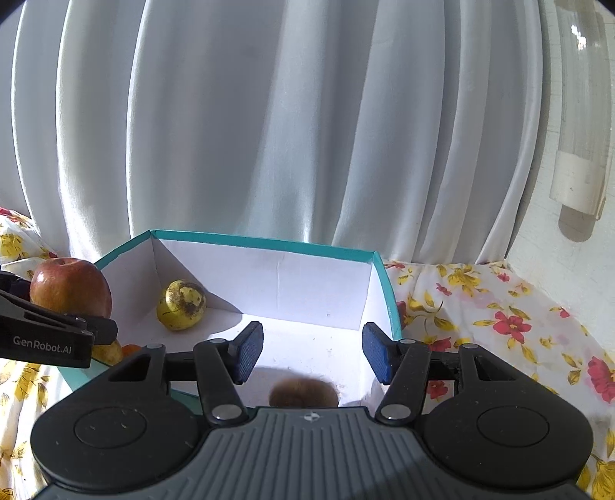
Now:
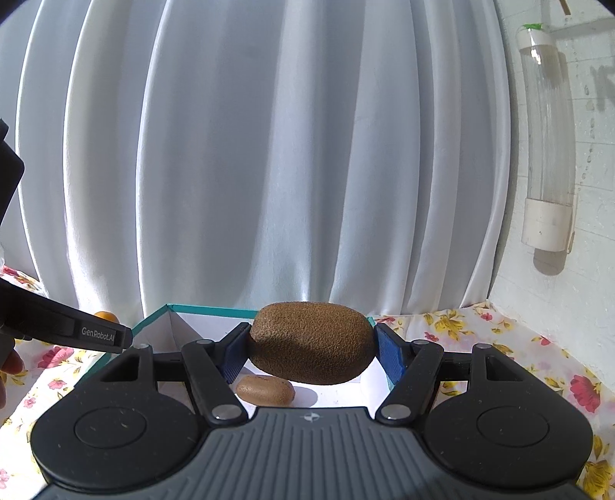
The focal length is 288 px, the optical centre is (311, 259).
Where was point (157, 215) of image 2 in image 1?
[149, 136]
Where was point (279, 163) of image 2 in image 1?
[284, 80]
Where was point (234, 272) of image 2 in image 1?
[230, 198]
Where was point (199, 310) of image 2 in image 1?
[185, 236]
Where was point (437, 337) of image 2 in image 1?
[449, 290]
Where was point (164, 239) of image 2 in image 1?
[155, 162]
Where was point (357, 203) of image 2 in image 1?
[371, 128]
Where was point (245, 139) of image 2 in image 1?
[247, 55]
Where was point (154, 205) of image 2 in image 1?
[145, 126]
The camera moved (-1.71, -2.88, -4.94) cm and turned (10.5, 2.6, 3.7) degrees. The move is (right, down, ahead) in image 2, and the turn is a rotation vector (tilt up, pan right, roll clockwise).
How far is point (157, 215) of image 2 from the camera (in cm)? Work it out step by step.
Match in image 1: (149, 136)
Lens distortion: too large to triangulate
Estimated depth: about 39.8 cm
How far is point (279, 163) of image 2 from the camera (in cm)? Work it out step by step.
Match in image 1: (284, 80)
Lens distortion: too large to triangulate
Estimated depth: about 42.7 cm
